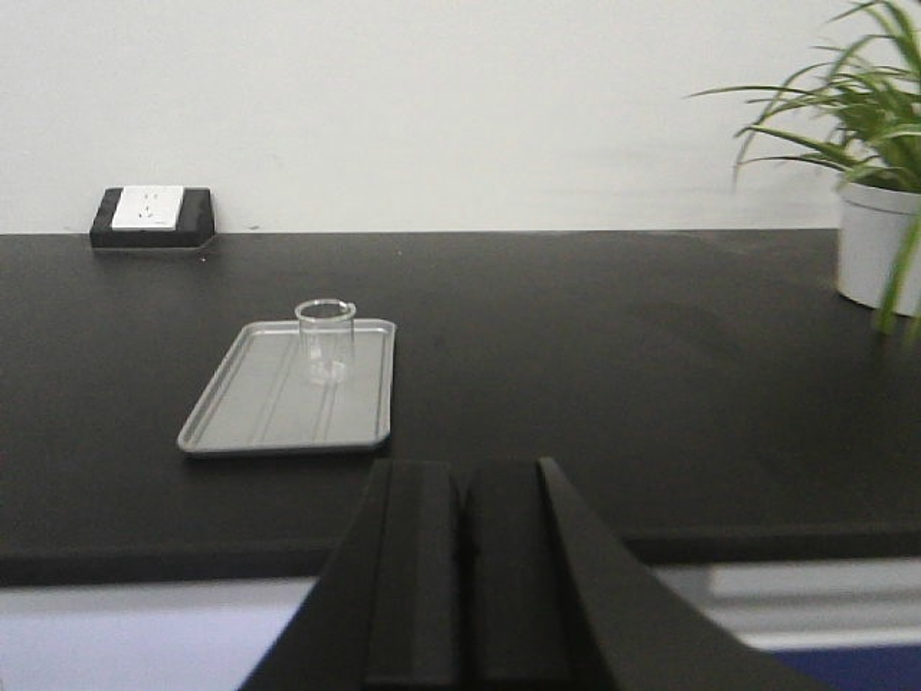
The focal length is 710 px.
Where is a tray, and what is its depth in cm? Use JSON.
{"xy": [252, 418], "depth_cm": 53.8}
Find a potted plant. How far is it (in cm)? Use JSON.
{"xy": [871, 173], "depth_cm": 74.1}
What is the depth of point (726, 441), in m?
0.53
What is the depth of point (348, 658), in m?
0.07
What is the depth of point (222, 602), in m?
0.43
